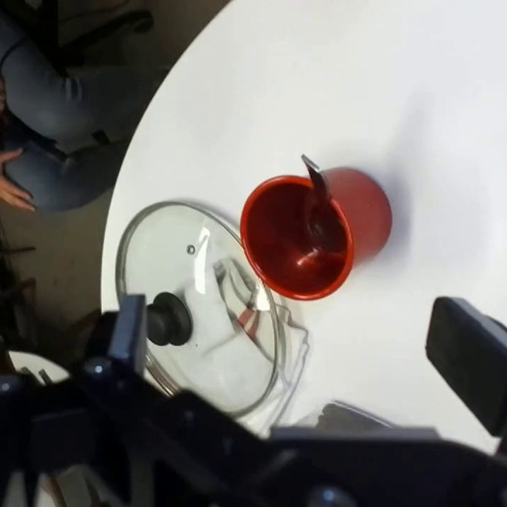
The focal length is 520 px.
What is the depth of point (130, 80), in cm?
120.4
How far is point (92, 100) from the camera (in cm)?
110.5
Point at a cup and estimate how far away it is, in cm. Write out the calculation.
Pixel: (305, 243)
Edge pixels: (243, 245), (390, 224)
Size in the image = sqrt((390 - 243)^2 + (245 - 224)^2) = 148 px
True size ≈ 11.1 cm
Depth = focal length * true size / size in the image = 520 * 11.1 / 148 = 39.0 cm
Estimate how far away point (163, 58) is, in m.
1.449
